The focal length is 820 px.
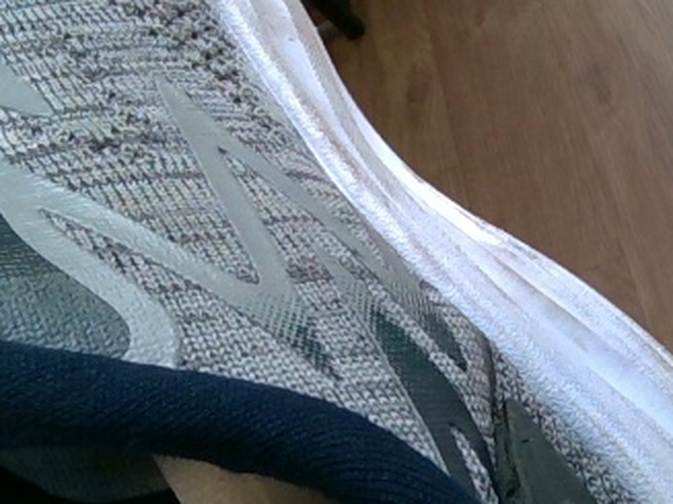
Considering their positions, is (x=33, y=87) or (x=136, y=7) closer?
(x=33, y=87)

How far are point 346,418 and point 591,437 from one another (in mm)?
52

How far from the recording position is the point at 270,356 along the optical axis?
76mm

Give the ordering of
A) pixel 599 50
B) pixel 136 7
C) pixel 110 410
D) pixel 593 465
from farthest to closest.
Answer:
pixel 599 50
pixel 136 7
pixel 593 465
pixel 110 410

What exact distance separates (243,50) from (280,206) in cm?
5.7

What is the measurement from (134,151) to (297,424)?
4.6 centimetres

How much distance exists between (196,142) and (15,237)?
0.03 meters

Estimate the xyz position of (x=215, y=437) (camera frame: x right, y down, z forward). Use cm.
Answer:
(-0.9, 1.5, 6.6)

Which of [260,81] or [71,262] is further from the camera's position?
[260,81]

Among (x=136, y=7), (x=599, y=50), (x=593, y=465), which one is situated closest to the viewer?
(x=593, y=465)

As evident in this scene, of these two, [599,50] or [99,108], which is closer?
[99,108]

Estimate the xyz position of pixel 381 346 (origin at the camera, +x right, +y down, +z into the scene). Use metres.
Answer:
(0.005, 0.010, 0.083)

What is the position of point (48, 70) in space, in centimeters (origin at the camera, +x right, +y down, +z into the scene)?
(-3.7, -2.4, 11.0)

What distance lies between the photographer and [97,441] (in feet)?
0.23

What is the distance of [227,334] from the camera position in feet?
0.26

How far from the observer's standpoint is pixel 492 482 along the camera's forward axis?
81 millimetres

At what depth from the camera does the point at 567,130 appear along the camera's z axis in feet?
2.16

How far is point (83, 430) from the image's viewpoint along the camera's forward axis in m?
0.07

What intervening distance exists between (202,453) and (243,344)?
0.01 m

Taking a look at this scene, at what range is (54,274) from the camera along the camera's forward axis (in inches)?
3.19

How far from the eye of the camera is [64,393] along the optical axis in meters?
0.07

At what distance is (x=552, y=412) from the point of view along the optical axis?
10.6 cm
